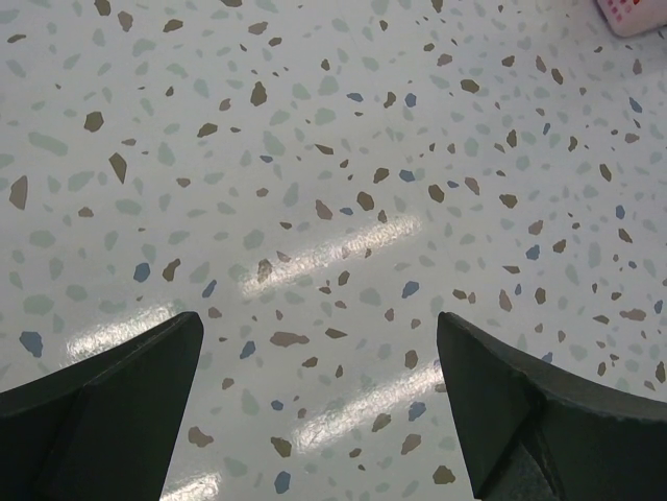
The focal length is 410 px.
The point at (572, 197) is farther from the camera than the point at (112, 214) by 0.09 m.
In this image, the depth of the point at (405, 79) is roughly 0.41 m.
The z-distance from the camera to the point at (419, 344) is 0.35 m.
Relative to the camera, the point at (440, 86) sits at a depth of 0.41 m.
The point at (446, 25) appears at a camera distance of 0.43 m.
